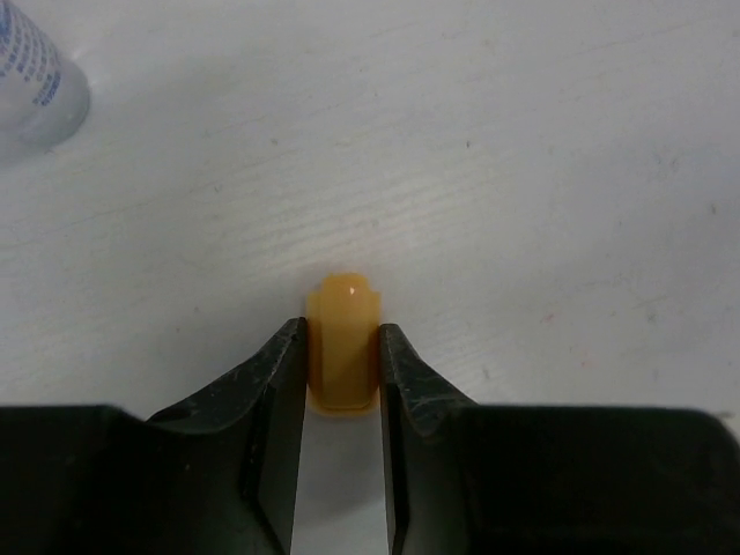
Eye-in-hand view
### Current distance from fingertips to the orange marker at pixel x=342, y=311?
My estimate: 0.6 in.

